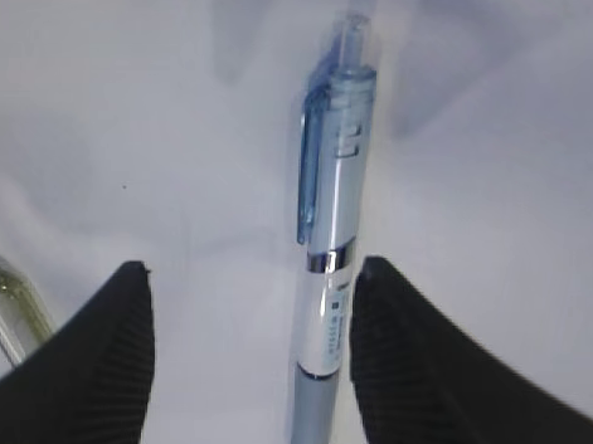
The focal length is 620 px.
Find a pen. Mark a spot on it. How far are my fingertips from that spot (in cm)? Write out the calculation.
Where the fingertips would meet: pixel (246, 276), depth ~ 12.1 cm
Pen: pixel (339, 105), depth ~ 13.6 cm
Forward = object depth - fingertip depth = 13.6 - 12.1 = 1.5 cm
Right of the fingertips ~ 2.0 cm
Down from the fingertips ~ -3.5 cm
Distance = sqrt(forward**2 + right**2 + down**2) = sqrt(1.5**2 + 2.0**2 + (-3.5)**2) = 4.3 cm
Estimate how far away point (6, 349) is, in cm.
20.1
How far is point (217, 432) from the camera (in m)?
0.203
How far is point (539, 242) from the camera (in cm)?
14.5
